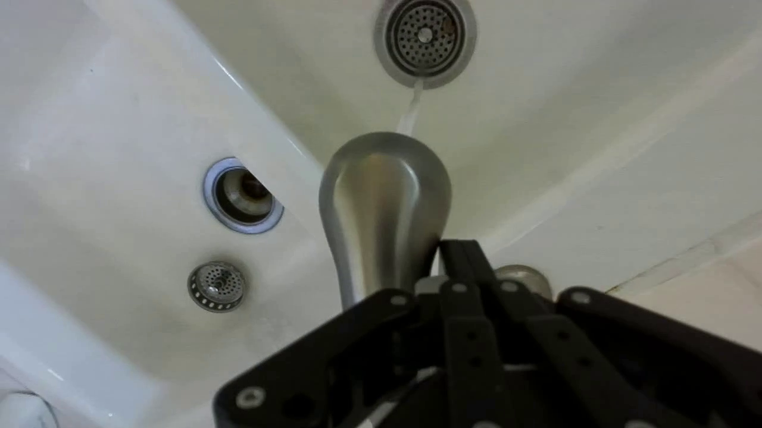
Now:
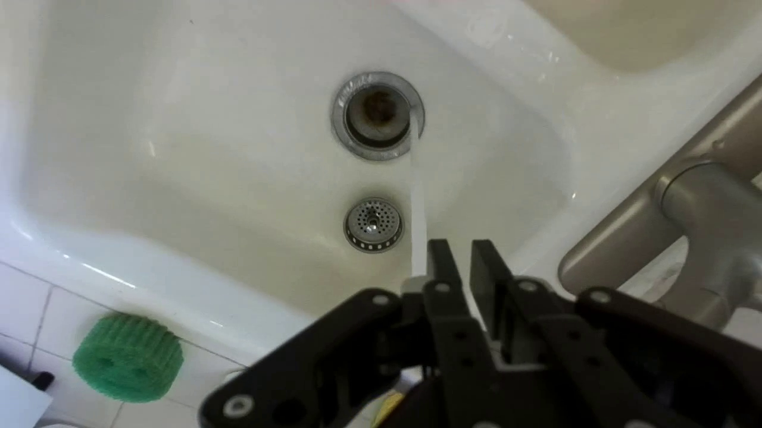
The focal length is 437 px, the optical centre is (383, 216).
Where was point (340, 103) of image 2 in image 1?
[212, 175]
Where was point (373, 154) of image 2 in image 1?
[234, 225]
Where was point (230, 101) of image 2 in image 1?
[112, 145]
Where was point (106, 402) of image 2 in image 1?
out of view
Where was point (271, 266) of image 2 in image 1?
[108, 300]
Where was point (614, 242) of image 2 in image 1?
hidden
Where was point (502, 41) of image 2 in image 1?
[298, 188]
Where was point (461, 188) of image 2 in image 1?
[305, 276]
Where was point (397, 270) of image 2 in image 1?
[232, 333]
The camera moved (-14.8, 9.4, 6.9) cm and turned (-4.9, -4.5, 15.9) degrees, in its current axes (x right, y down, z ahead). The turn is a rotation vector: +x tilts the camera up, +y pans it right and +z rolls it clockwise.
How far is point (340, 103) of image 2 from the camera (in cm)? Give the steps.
In image 1: (212, 175)
Lens distortion: small
Corrected for the turn = (212, 175) rotated by (4.9, 4.5, -15.9) degrees = (239, 182)
Disparity in x = 239 - 340 = -101 px
Pixels from centre = 239 - 383 = -144 px
Depth = (focal length * move right - pixels from centre * move ahead) / disparity = (437 * (-14.8) - (-144) * 6.9) / (-101) = (-6467.6 - (-993.6)) / (-101) = -5474 / (-101) = 54.2 cm
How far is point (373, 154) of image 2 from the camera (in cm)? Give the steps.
In image 1: (234, 225)
Lens distortion: small
Corrected for the turn = (234, 225) rotated by (4.9, 4.5, -15.9) degrees = (274, 223)
Disparity in x = 274 - 373 = -99 px
Pixels from centre = 274 - 383 = -109 px
Depth = (focal length * move right - pixels from centre * move ahead) / disparity = (437 * (-14.8) - (-109) * 6.9) / (-99) = (-6467.6 - (-752.1)) / (-99) = -5715.5 / (-99) = 57.7 cm
